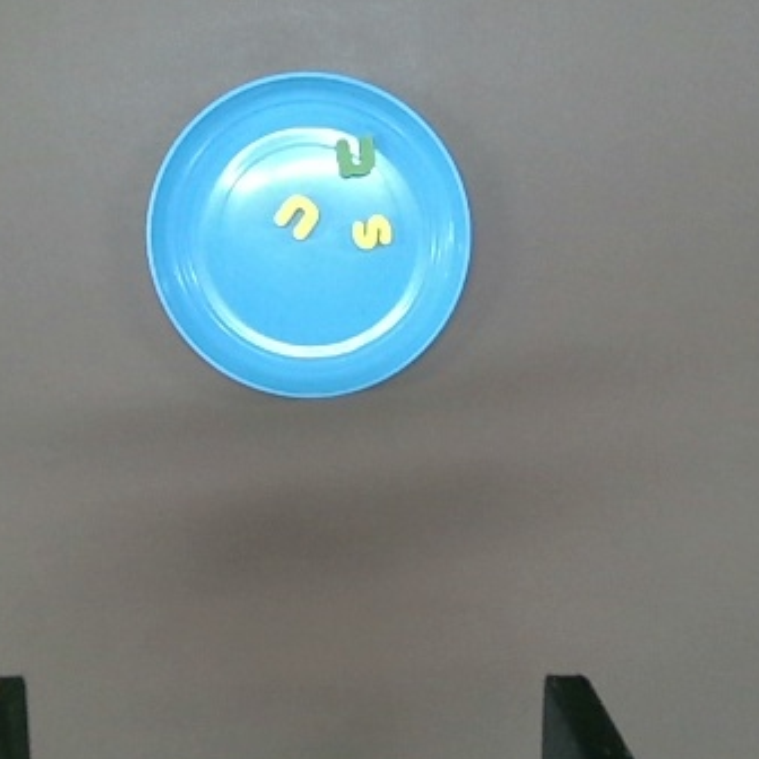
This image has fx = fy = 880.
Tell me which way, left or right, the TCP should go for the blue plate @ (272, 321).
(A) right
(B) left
B
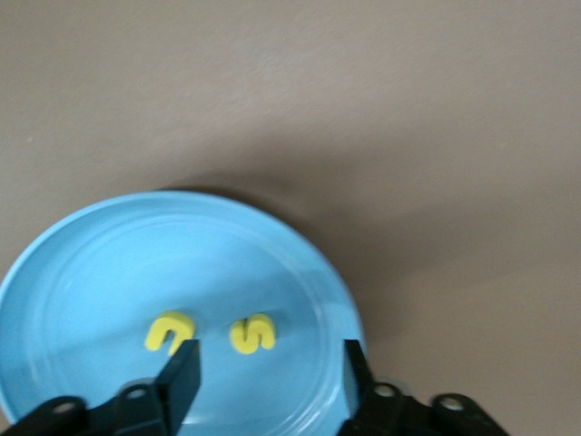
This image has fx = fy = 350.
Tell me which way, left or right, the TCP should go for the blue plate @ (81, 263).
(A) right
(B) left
B
